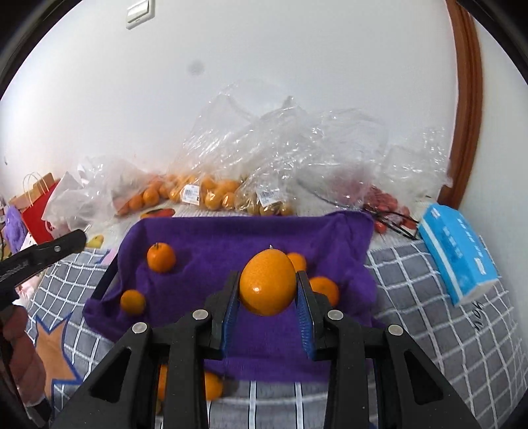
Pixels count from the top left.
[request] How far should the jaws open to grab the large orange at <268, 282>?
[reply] approximately 1.2 in
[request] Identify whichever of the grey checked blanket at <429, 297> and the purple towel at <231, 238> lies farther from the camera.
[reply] the purple towel
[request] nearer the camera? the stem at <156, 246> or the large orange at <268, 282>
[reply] the large orange
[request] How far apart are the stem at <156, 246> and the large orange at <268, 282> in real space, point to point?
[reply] approximately 8.3 in
